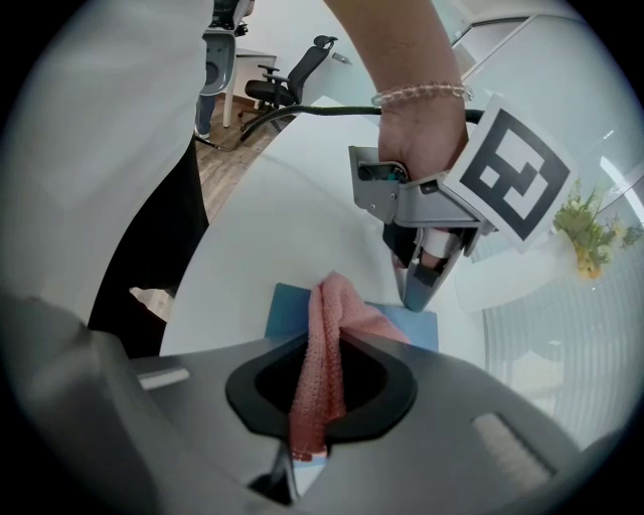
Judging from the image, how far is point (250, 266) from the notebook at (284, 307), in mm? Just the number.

44

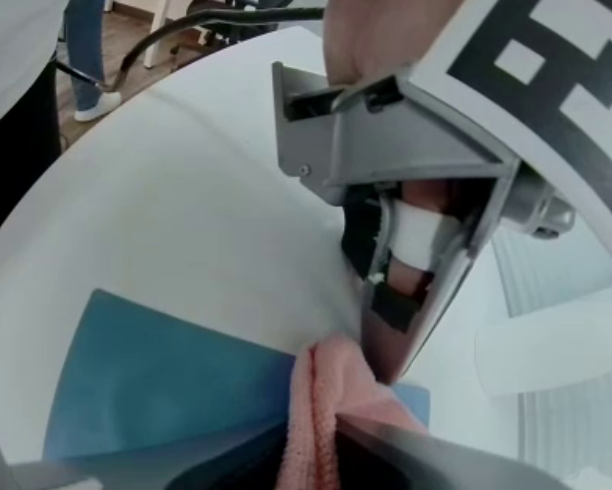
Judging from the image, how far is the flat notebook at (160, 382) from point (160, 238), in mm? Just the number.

71

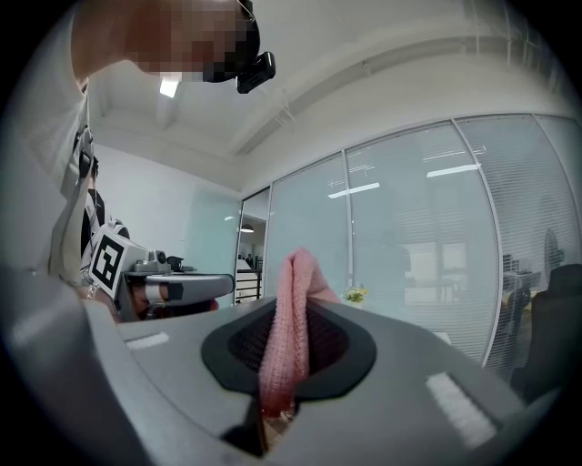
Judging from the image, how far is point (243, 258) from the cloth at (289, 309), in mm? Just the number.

2693

